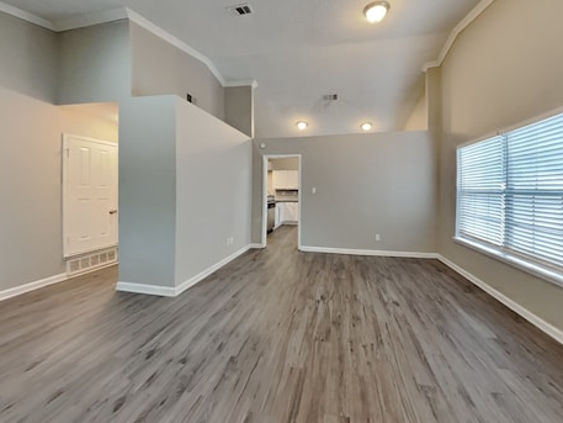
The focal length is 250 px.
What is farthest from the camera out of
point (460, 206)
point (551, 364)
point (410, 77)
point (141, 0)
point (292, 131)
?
point (292, 131)

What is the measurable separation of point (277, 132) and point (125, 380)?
6230 mm

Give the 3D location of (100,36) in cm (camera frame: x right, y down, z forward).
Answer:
(-232, -232, 335)

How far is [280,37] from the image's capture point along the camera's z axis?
3.64 meters

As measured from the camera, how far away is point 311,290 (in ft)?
10.7

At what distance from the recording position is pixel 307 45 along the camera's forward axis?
3.84 m

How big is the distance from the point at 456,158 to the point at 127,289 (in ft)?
16.9

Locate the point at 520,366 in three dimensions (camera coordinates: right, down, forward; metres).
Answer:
(1.77, 1.13, 1.71)

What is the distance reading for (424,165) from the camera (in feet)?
14.3

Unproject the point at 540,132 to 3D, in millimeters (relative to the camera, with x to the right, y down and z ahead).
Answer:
(2472, -755, 2008)

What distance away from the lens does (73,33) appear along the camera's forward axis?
348cm

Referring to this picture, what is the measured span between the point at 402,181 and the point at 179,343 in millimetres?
4250

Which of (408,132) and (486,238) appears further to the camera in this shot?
(408,132)

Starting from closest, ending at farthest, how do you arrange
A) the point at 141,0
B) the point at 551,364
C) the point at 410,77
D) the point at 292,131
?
1. the point at 551,364
2. the point at 141,0
3. the point at 410,77
4. the point at 292,131

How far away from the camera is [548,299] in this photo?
6.62 feet

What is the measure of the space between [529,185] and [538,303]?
1139mm

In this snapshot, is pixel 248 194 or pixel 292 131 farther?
pixel 292 131

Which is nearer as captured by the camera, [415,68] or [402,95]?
[415,68]

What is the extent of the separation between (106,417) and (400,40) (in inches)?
206

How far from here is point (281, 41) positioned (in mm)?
3749

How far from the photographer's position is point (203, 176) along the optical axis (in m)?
3.74

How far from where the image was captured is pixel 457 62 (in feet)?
11.0

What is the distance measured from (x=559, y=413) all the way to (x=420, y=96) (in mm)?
5757
